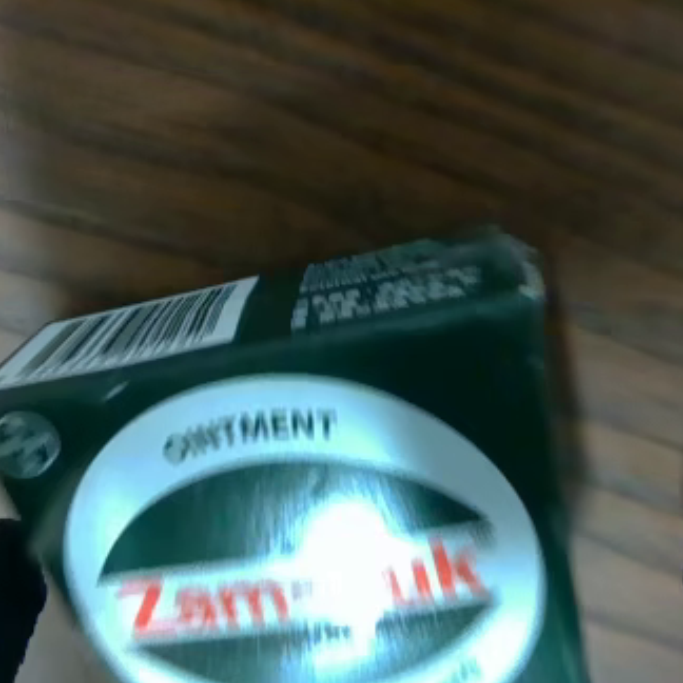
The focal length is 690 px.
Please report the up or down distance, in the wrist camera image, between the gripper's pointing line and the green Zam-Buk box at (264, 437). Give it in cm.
2.8cm up.
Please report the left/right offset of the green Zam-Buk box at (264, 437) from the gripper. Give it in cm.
0.8cm left.
